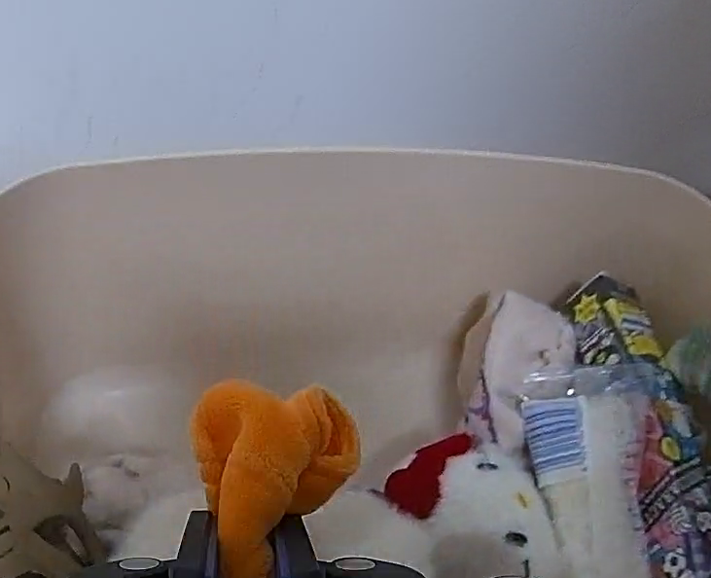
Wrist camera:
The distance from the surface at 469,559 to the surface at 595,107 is 312 millimeters.
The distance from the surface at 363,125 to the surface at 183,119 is 98 millimeters.
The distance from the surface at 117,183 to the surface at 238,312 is 80 millimeters.
